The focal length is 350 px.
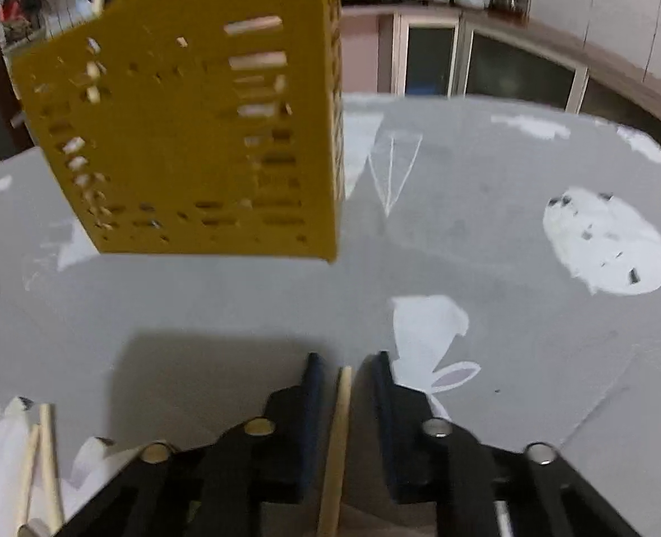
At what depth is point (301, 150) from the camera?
125 millimetres

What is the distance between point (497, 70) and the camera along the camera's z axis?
1.04 metres

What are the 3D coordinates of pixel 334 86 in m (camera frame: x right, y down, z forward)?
(0.001, -0.068, 0.116)

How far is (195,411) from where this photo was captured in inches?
4.64

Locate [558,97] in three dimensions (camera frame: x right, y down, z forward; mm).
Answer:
(750, -575, 859)

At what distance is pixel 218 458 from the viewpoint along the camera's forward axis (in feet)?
0.21

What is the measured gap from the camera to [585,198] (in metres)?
0.19

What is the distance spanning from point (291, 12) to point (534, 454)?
13.8cm

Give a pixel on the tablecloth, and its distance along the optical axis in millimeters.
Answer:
[540,296], 142 millimeters

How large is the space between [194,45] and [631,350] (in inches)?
8.89

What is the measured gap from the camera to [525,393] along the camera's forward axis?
0.11m

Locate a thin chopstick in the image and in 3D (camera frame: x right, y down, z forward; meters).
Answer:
(331, 498), at (-0.001, 0.075, 0.094)

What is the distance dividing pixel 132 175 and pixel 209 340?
0.274 feet

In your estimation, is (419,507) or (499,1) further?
(499,1)

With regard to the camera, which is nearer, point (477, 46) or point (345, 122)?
point (345, 122)

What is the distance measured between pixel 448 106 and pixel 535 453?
0.28m

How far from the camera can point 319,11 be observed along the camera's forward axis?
85 mm

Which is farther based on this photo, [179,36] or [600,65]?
[600,65]

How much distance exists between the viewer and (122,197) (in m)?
0.15
